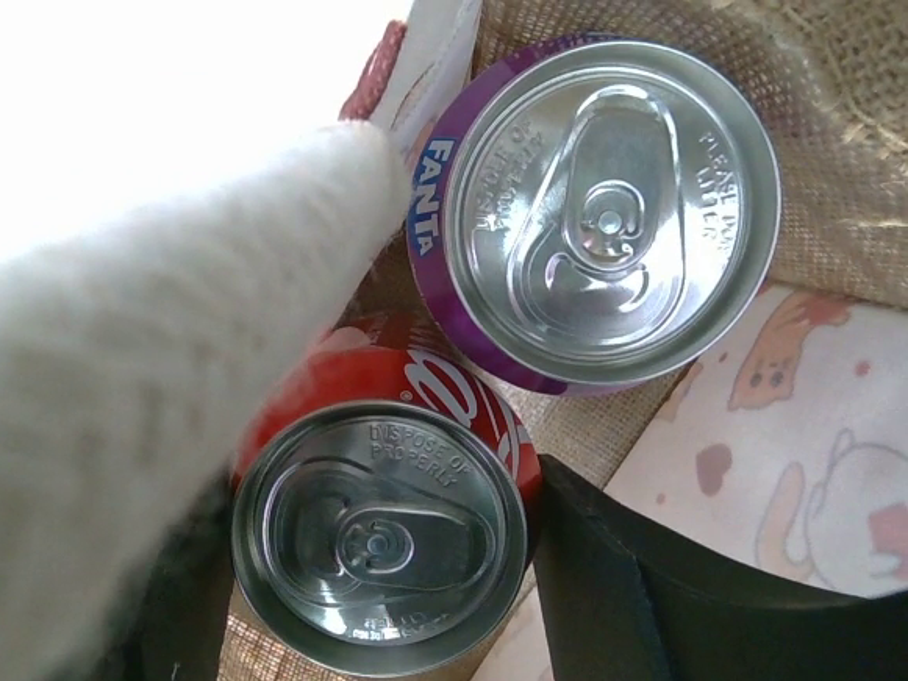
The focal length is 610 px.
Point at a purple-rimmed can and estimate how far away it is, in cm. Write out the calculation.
Location: (593, 219)
Endpoints: (416, 189), (772, 245)
Apparent size = sqrt((772 - 416)**2 + (245 - 189)**2) = 360 px
Actual size ~ 6.0 cm
Distance = focal length * actual size / apparent size = 610 * 6.0 / 360 = 10.2 cm
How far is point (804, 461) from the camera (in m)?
0.147
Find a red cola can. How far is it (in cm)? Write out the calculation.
Location: (388, 469)
Endpoints: (265, 621), (499, 397)
Apparent size = sqrt((499 - 265)**2 + (621 - 397)**2) = 324 px
Actual size ~ 6.2 cm
Distance = focal length * actual size / apparent size = 610 * 6.2 / 324 = 11.7 cm
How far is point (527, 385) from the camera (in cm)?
11.3
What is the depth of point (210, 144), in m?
0.205
